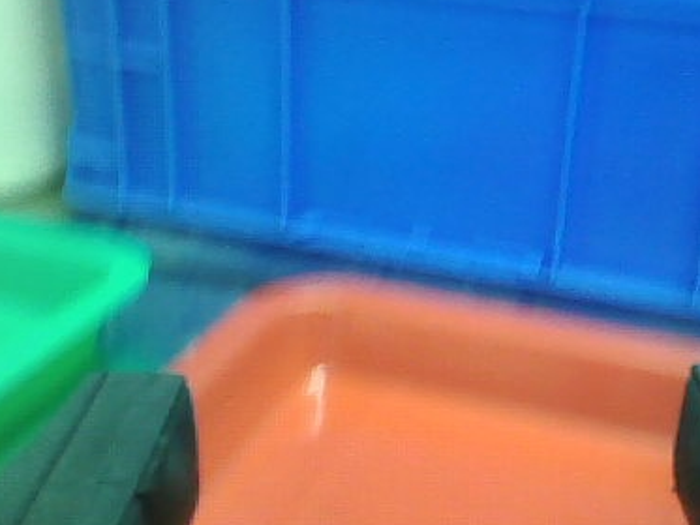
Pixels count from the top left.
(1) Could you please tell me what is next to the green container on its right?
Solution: An orange tray is next to the green container, on its right.
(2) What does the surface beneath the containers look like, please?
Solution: A dark bluish surface
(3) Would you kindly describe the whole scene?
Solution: The slightly blurry view shows an orange tray in front, with part of a green container on the left and a large blue plastic bin behind them. Dark gripper fingers show at the lower left and right edges, and something pale stands in the upper left corner.
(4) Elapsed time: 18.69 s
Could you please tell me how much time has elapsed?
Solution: The elapsed time is 18.69 s.
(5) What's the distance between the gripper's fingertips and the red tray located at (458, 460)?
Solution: Something like 200 millimeters.
